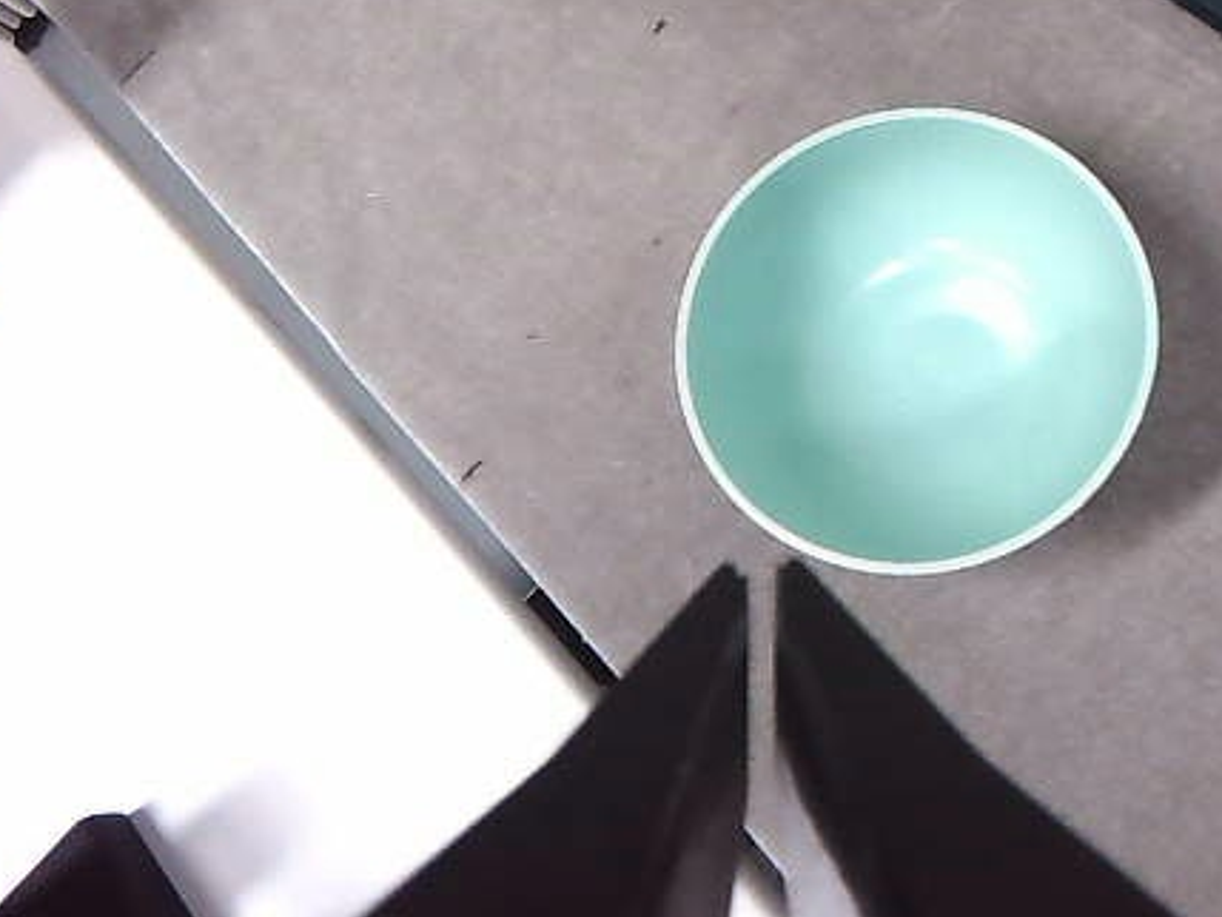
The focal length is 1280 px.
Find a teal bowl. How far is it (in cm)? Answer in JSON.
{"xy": [918, 323], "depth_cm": 37.2}
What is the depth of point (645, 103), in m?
0.424
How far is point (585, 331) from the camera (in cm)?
40.5
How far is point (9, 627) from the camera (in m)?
0.429
